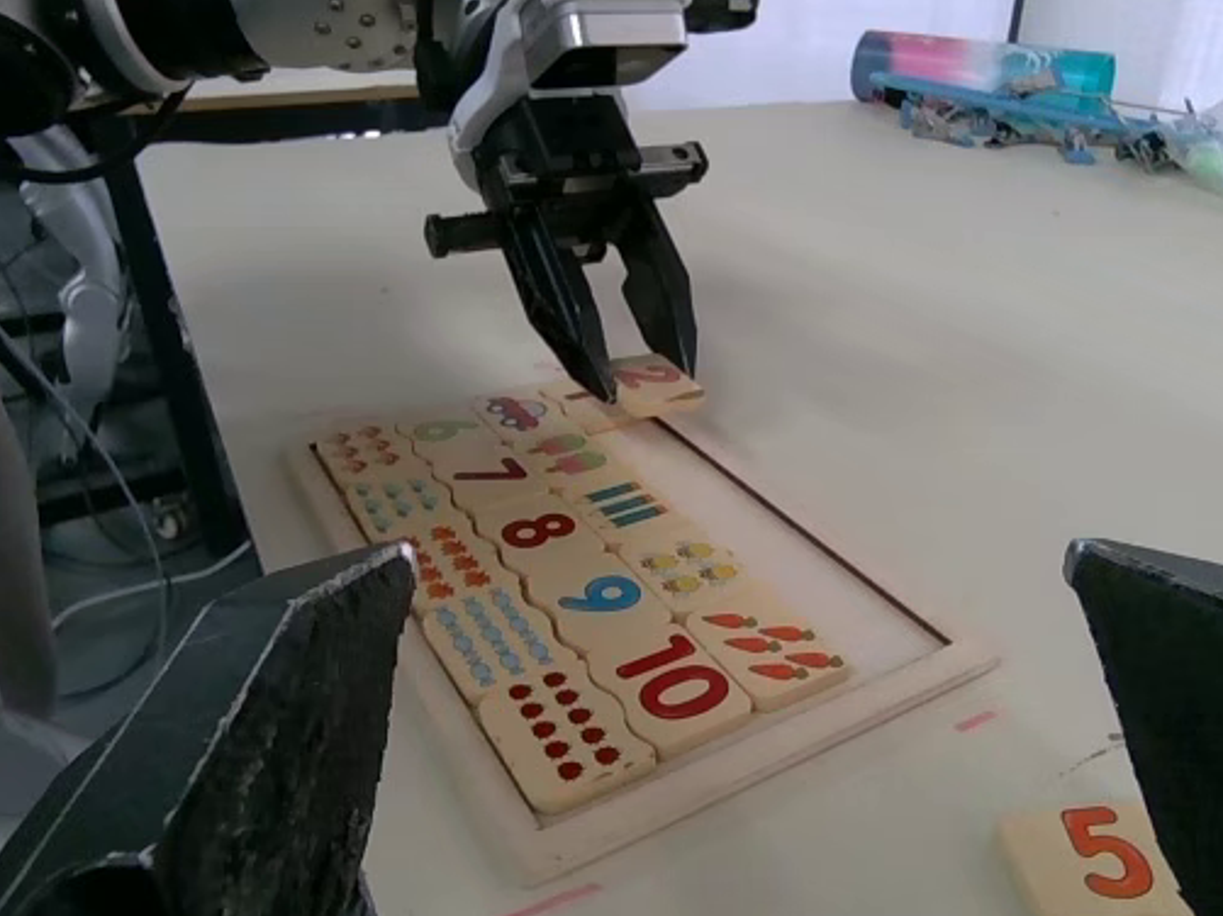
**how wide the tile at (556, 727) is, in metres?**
around 0.029 m

